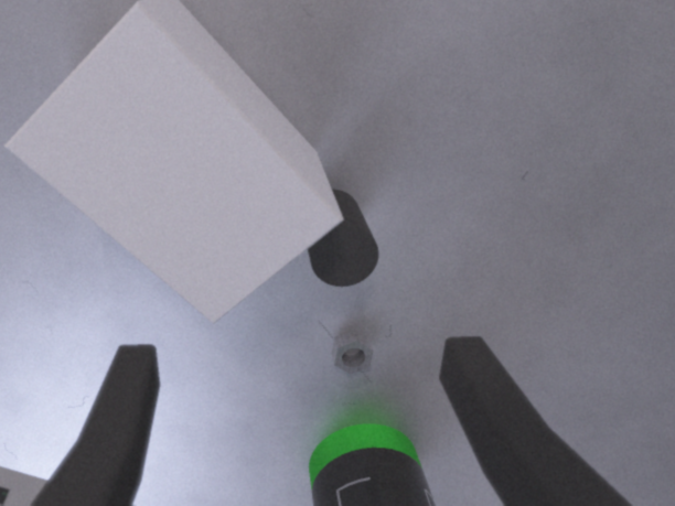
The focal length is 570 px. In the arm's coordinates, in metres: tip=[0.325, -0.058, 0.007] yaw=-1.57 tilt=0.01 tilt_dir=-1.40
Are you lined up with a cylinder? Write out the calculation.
Cylinder: pixel (345, 247)
Spot straight below the gripper: (283, 248)
Gap right in the image ≈ 0.023 m
Gap up in the image ≈ -0.015 m
Image right, in the arm's axes = (cos(yaw), sin(yaw)) = (cos(-1.57), sin(-1.57)) = (0.001, -1.000)
Image up, in the arm's axes = (-sin(yaw), cos(yaw)) = (1.000, 0.001)
Move = gap right × image right + gap up × image up = 0.023 × (0.001, -1.000) + (-0.015) × (1.000, 0.001) = (-0.015, -0.023) m
New position = tip + move = (0.325, -0.058) + (-0.015, -0.023) = (0.310, -0.081) m
Distance to move = √((-0.015)² + (-0.023)²) = 0.027 m
Lined up (within 0.02 m)? 0.027 ≥ 0.02, so no
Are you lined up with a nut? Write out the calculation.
Nut: pixel (354, 359)
Spot straight below the gripper: (283, 248)
Gap right in the image ≈ 0.037 m
Gap up in the image ≈ -0.088 m
Image right, in the arm's axes = (cos(yaw), sin(yaw)) = (cos(-1.57), sin(-1.57)) = (0.001, -1.000)
Image up, in the arm's axes = (-sin(yaw), cos(yaw)) = (1.000, 0.001)
Move = gap right × image right + gap up × image up = 0.037 × (0.001, -1.000) + (-0.088) × (1.000, 0.001) = (-0.088, -0.037) m
New position = tip + move = (0.325, -0.058) + (-0.088, -0.037) = (0.237, -0.095) m
Distance to move = √((-0.088)² + (-0.037)²) = 0.095 m
Lined up (within 0.02 m)? 0.095 ≥ 0.02, so no
